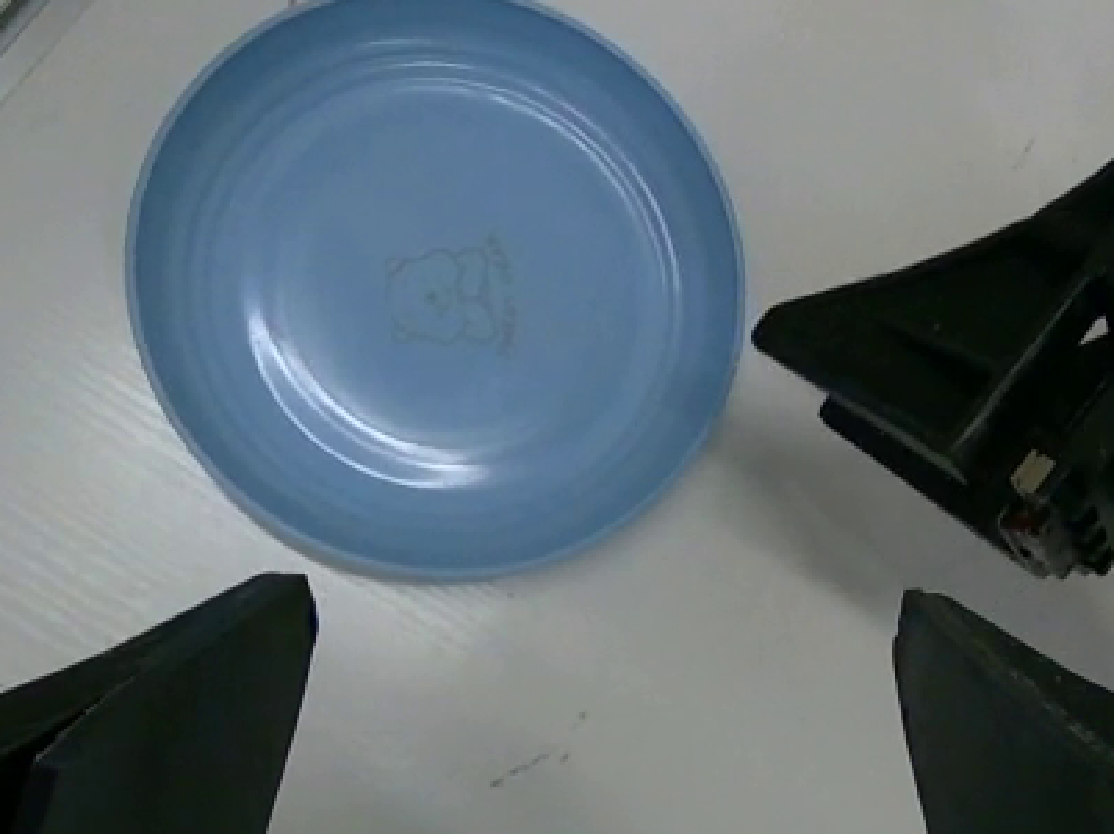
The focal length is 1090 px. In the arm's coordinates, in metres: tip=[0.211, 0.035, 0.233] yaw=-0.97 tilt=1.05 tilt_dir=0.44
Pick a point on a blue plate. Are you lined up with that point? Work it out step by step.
Blue plate: at (439, 311)
Going straight down, the gripper lands at: (442, 632)
Offset right in the image ≈ -0.005 m
Offset up in the image ≈ 0.108 m
Image right, in the arm's axes = (cos(yaw), sin(yaw)) = (cos(-0.97), sin(-0.97)) = (0.565, -0.825)
Image up, in the arm's axes = (-sin(yaw), cos(yaw)) = (0.825, 0.565)
Move = offset right × image right + offset up × image up = -0.005 × (0.565, -0.825) + 0.108 × (0.825, 0.565) = (0.086, 0.065) m
Target = tip + move = (0.211, 0.035) + (0.086, 0.065) = (0.297, 0.100) m
Distance to move = √(0.086² + 0.065²) = 0.108 m
Lined up (within 0.02 m)? 0.108 ≥ 0.02, so no
